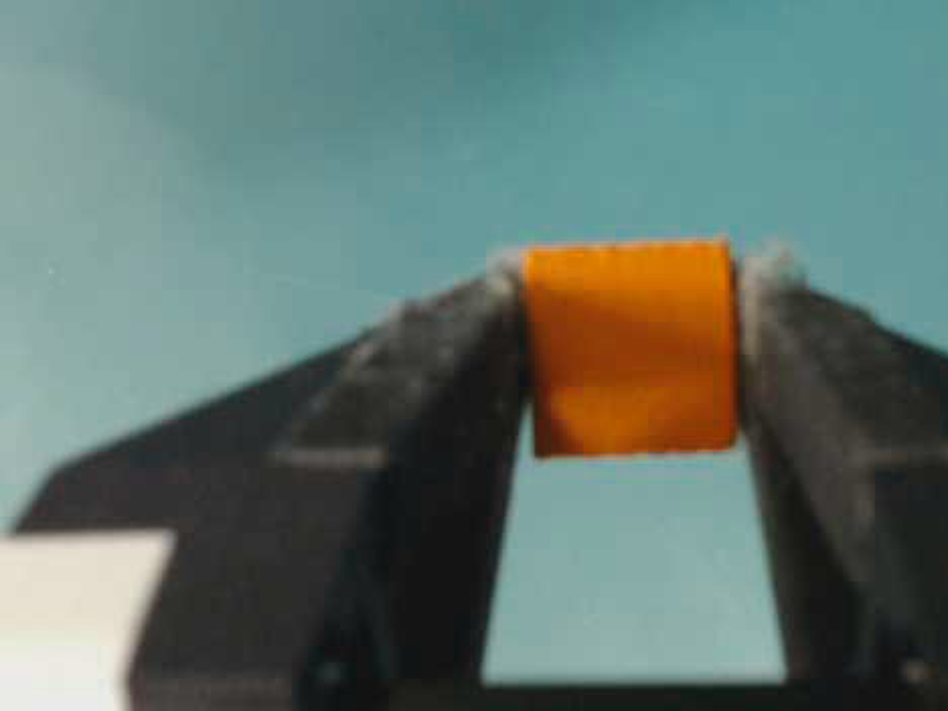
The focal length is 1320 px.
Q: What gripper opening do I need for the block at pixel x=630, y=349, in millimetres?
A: 22 millimetres.
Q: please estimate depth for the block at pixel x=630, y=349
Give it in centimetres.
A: 14.2 centimetres.
